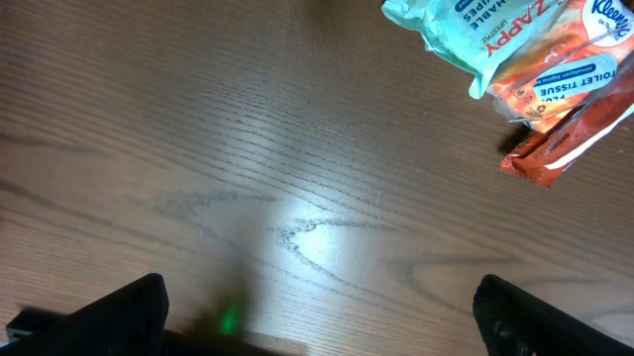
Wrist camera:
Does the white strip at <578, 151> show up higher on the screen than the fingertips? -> Yes
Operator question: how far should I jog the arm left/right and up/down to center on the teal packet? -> 8.3 centimetres right / 6.8 centimetres up
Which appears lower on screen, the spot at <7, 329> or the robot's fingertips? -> The spot at <7, 329>
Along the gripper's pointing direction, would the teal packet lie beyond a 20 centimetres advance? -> No
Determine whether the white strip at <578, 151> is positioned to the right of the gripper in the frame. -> Yes
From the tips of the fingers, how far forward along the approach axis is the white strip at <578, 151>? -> 13.1 centimetres
